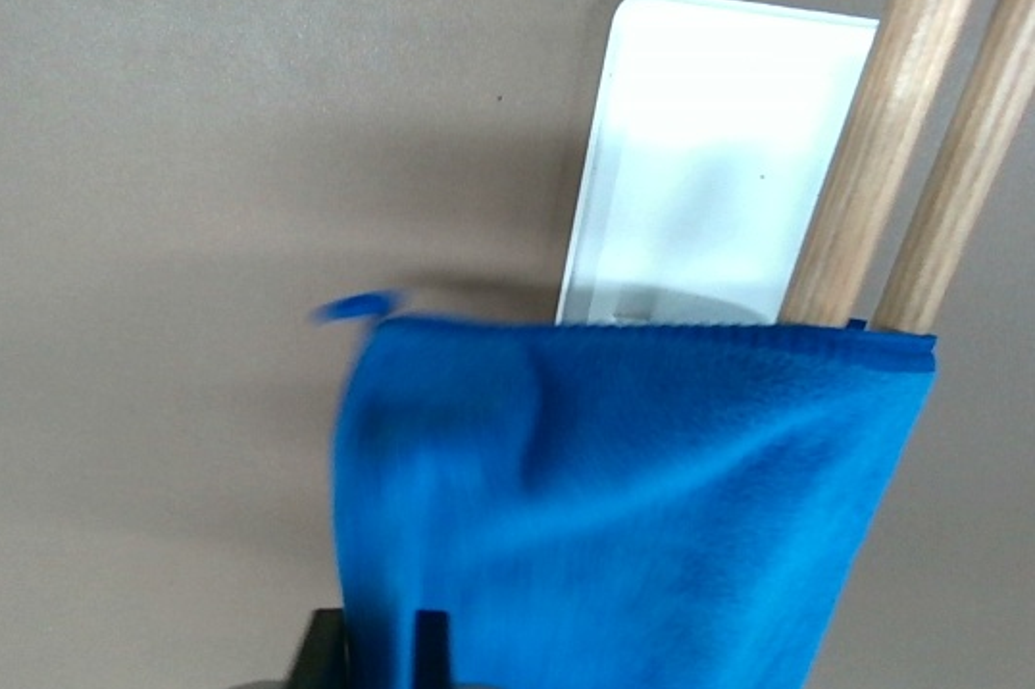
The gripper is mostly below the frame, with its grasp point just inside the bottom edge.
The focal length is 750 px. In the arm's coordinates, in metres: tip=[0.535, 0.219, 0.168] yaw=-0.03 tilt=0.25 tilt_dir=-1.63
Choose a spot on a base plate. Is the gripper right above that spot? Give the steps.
Base plate: at (710, 143)
Spot straight below the gripper: (378, 684)
Gap right in the picture ~ 0.122 m
Gap up in the picture ~ 0.111 m
Picture right, in the arm's axes = (cos(yaw), sin(yaw)) = (cos(-0.03), sin(-0.03)) = (1.000, -0.030)
Picture up, in the arm's axes = (-sin(yaw), cos(yaw)) = (0.030, 1.000)
Move = gap right * picture right + gap up * picture up = 0.122 * (1.000, -0.030) + 0.111 * (0.030, 1.000) = (0.125, 0.107) m
Goal = tip + move = (0.535, 0.219) + (0.125, 0.107) = (0.660, 0.326) m
Length of the move = sqrt(0.125**2 + 0.107**2) = 0.165 m
Lined up (within 0.02 m)? 0.165 >= 0.02, so no
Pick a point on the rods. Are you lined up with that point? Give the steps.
Rods: at (882, 143)
Spot straight below the gripper: (378, 684)
Gap right in the picture ~ 0.111 m
Gap up in the picture ~ 0.111 m
Picture right, in the arm's axes = (cos(yaw), sin(yaw)) = (cos(-0.03), sin(-0.03)) = (1.000, -0.030)
Picture up, in the arm's axes = (-sin(yaw), cos(yaw)) = (0.030, 1.000)
Move = gap right * picture right + gap up * picture up = 0.111 * (1.000, -0.030) + 0.111 * (0.030, 1.000) = (0.114, 0.108) m
Goal = tip + move = (0.535, 0.219) + (0.114, 0.108) = (0.649, 0.327) m
Length of the move = sqrt(0.114**2 + 0.108**2) = 0.157 m
Lined up (within 0.02 m)? 0.157 >= 0.02, so no
